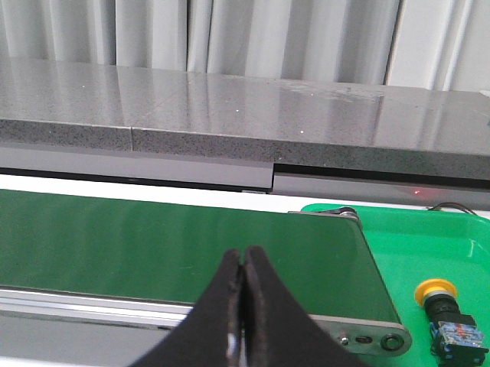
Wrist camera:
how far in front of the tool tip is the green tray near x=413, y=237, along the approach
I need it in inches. Around 13.6 in.
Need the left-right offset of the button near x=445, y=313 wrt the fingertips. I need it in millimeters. Right by 176 mm.
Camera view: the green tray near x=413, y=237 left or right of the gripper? Right.
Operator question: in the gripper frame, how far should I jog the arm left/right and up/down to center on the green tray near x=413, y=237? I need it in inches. Right by 8.7 in; down by 7.2 in.
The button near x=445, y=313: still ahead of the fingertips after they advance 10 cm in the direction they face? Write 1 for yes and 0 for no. 1
